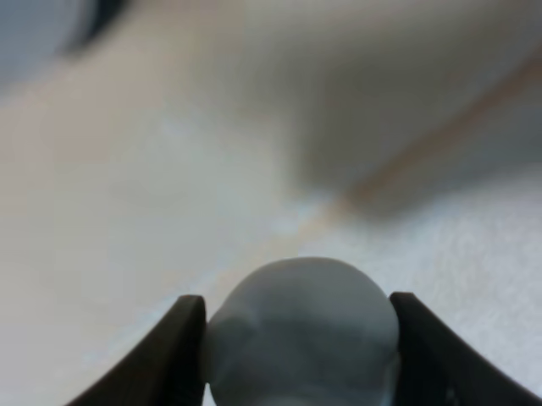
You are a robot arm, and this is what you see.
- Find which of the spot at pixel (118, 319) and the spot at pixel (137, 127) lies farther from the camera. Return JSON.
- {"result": "spot at pixel (118, 319)"}
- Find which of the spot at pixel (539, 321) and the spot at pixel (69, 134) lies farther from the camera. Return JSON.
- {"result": "spot at pixel (539, 321)"}
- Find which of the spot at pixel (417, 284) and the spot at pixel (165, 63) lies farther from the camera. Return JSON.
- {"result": "spot at pixel (417, 284)"}
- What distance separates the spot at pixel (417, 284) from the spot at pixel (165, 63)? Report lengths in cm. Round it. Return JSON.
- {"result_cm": 12}
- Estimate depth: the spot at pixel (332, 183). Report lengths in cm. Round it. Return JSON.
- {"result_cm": 17}
